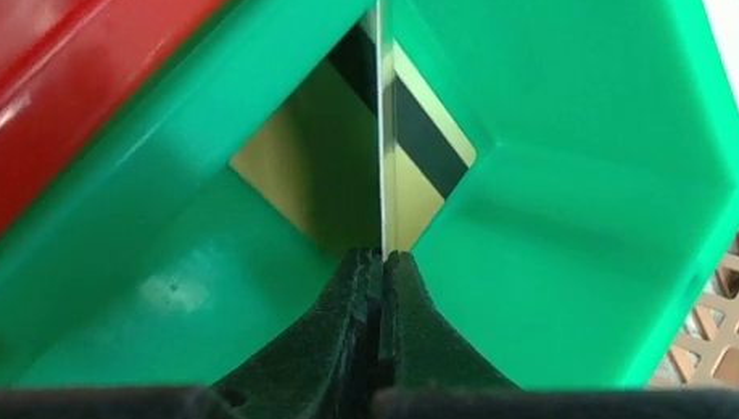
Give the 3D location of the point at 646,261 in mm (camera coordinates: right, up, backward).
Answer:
(65, -12, -160)

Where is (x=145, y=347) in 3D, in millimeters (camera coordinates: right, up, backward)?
(-50, -31, -163)

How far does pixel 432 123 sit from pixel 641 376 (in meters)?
0.087

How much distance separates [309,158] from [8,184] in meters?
0.107

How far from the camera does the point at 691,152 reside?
0.509 feet

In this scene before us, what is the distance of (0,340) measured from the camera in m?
0.070

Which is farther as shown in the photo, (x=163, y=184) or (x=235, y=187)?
(x=235, y=187)

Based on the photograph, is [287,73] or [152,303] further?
[152,303]

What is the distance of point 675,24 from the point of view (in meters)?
0.130

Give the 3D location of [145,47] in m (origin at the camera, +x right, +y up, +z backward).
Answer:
(-0.024, 0.017, -0.074)

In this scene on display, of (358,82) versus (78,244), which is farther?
(358,82)

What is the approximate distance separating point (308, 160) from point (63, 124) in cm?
10.4

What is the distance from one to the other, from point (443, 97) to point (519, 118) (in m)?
0.022

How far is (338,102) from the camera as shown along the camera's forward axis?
0.574 ft

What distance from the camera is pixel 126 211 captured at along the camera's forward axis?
7.5 centimetres

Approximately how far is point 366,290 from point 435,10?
91mm

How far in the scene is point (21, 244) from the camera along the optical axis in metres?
0.070

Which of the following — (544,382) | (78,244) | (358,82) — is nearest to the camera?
(78,244)

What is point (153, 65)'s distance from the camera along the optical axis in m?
0.076

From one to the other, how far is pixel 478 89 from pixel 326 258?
0.064 meters

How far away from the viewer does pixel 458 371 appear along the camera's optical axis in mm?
83

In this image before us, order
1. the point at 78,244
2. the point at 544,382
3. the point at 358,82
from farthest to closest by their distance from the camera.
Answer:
the point at 358,82, the point at 544,382, the point at 78,244

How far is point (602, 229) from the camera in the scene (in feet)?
0.567
